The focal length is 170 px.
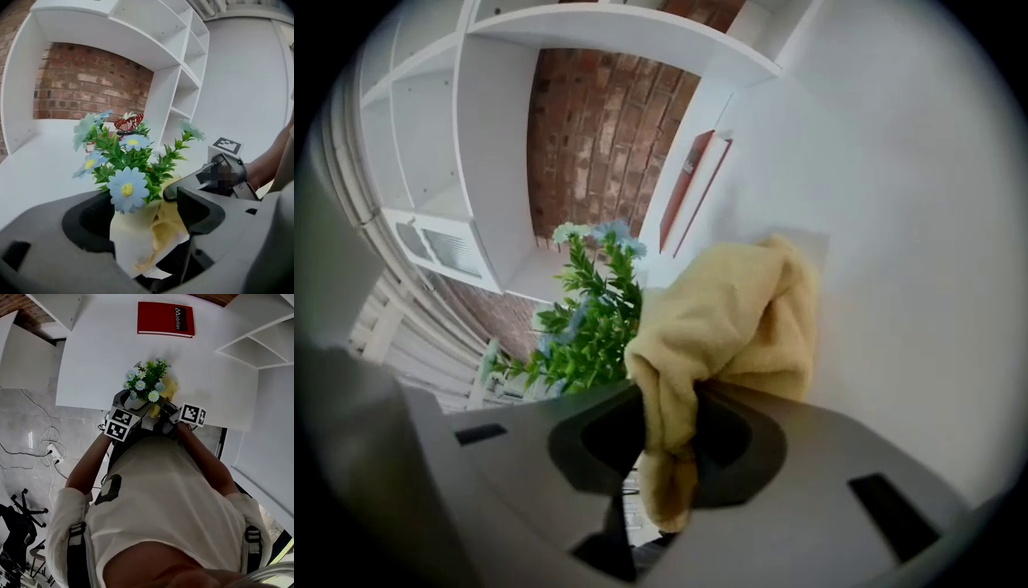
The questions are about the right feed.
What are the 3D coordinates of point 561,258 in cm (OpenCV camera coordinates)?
(-44.0, -14.1, 65.8)

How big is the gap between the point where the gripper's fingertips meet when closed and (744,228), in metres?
0.157

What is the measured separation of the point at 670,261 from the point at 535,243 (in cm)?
62.3

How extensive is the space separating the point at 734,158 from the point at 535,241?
30.57 inches

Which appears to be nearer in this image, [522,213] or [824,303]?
[824,303]

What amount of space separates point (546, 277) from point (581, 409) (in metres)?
0.673

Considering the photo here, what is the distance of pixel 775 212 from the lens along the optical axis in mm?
123

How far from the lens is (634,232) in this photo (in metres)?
0.679

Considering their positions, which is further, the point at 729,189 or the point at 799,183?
the point at 729,189

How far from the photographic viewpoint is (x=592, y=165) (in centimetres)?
47.2

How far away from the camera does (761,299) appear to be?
10.1 cm

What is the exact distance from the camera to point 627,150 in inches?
17.46

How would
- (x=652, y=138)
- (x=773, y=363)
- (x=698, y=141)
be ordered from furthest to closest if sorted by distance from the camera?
(x=652, y=138) → (x=698, y=141) → (x=773, y=363)

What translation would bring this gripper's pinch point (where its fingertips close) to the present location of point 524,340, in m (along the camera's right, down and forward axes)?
(-1.712, 0.530, 1.623)

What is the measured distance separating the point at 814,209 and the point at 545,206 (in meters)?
0.807

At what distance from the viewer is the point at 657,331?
0.094 meters

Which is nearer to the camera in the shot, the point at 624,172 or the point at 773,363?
the point at 773,363

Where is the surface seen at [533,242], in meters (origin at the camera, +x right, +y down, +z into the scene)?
(-0.558, -0.210, 0.615)

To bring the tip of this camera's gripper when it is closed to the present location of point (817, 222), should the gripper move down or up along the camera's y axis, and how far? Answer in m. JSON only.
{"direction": "up", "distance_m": 0.096}

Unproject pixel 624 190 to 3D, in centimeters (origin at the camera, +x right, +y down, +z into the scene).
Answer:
(-14.5, -35.3, 54.7)

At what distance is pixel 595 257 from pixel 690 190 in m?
0.628

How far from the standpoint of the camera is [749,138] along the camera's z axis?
17.8 centimetres

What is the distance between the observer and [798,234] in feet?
0.321

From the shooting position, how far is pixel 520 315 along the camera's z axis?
1252 mm

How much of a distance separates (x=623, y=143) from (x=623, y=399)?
623 mm

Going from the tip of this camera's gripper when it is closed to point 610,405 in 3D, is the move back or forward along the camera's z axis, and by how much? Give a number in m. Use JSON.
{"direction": "back", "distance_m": 0.041}

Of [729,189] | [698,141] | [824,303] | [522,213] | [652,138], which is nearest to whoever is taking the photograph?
[824,303]
